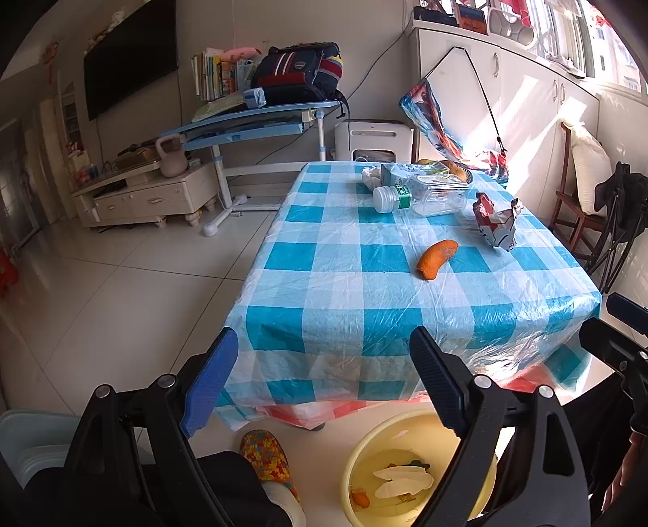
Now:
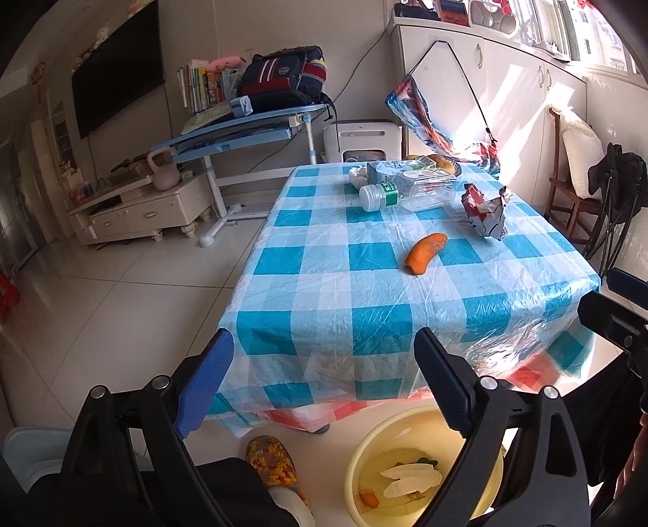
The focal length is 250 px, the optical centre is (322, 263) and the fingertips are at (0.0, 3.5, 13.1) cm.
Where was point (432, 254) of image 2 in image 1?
[443, 260]
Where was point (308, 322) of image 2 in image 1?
[320, 320]
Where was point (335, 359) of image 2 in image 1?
[343, 358]
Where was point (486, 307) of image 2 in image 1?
[493, 316]
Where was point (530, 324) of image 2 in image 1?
[532, 335]
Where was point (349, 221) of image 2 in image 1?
[361, 221]
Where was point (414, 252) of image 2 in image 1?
[427, 257]
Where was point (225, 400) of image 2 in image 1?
[227, 394]
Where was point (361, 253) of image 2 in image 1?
[373, 254]
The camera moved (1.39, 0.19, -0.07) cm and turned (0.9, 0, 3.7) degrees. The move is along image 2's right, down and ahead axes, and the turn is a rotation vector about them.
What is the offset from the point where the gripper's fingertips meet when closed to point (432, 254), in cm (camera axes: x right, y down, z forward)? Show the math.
Match in image 1: (443, 260)
Lens distortion: too large to triangulate
Estimated depth: about 26.8 cm
Right of the camera: about 12.6 cm
Down from the camera: about -1.0 cm
From the fingertips = (right, down, depth) - fingertips = (12.6, -1.0, 26.8) - (0.0, 3.5, 13.1) = (12.6, -4.5, 13.7) cm
Between the fingers? no
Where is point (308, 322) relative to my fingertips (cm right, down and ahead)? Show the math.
Match in image 1: (320, 320)
Lens distortion: small
Without the rotation = (320, 320) rotated by (-0.9, 0, -3.7) degrees = (324, 324)
Disparity in x = 324 - 308 = 16 px
Pixels from centre = 324 - 322 = 2 px
Depth = (focal length * move right - pixels from centre * move ahead) / disparity = (250 * 1.39 - 2 * (-0.07)) / 16 = (347.5 - (-0.14)) / 16 = 347.64 / 16 = 21.7 cm
Right of the camera: about -1.3 cm
Down from the camera: about 5.3 cm
From the fingertips = (right, down, depth) - fingertips = (-1.3, 5.3, 21.7) - (0.0, 3.5, 13.1) = (-1.3, 1.8, 8.6) cm
Between the fingers? no
